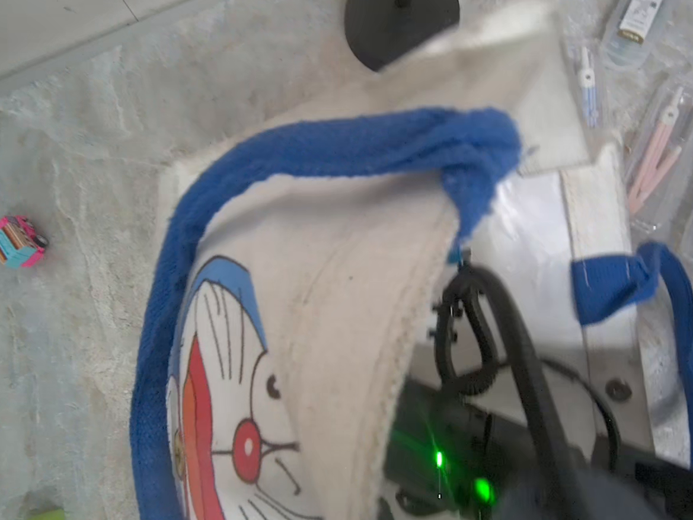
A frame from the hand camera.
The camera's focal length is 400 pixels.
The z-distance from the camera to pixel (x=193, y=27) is 16.3 in.
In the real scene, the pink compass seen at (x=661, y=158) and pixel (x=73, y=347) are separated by 22.0 in, point to point.
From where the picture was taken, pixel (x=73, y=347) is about 14.6 in away.
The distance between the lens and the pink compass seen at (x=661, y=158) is 14.0 in.
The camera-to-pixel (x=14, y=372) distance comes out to 14.7 in.
